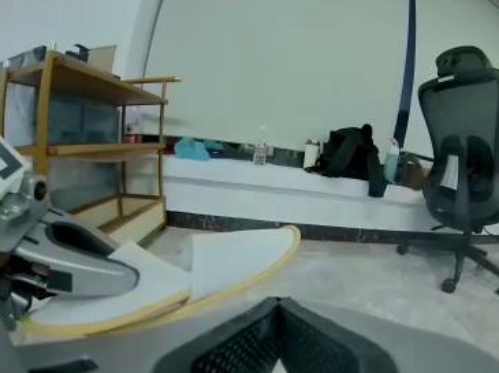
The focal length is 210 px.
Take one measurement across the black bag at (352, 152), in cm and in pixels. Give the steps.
Real span ≈ 35.4 cm
Endpoints: (327, 141), (382, 166)
Apparent span = √((382 - 327)² + (166 - 141)²) = 60 px
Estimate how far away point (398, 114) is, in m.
1.305
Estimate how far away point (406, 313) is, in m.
0.642
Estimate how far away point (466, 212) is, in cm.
73.6
